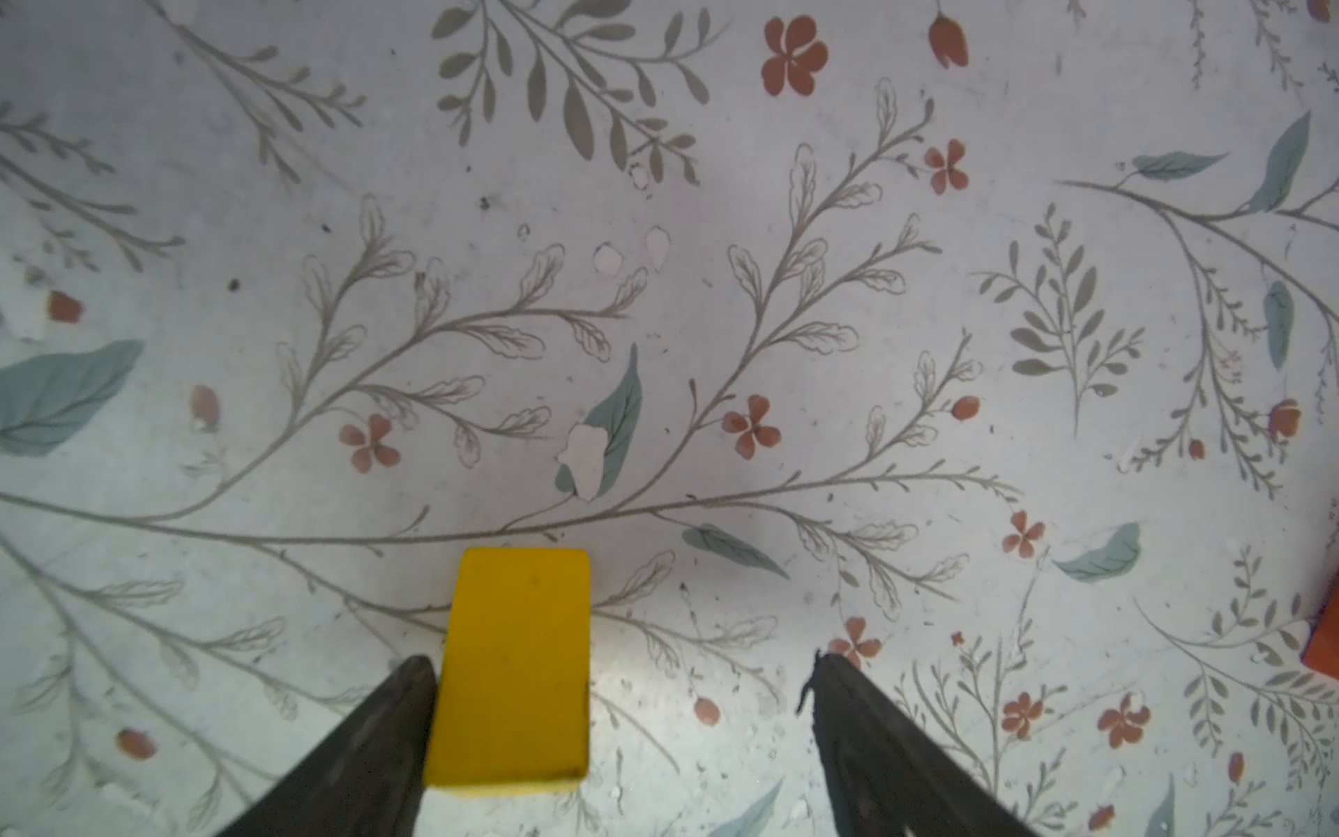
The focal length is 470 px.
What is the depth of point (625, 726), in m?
0.118
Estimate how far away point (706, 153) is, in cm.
10.7
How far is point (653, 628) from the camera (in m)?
0.116
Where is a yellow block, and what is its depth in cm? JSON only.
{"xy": [509, 742], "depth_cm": 8.2}
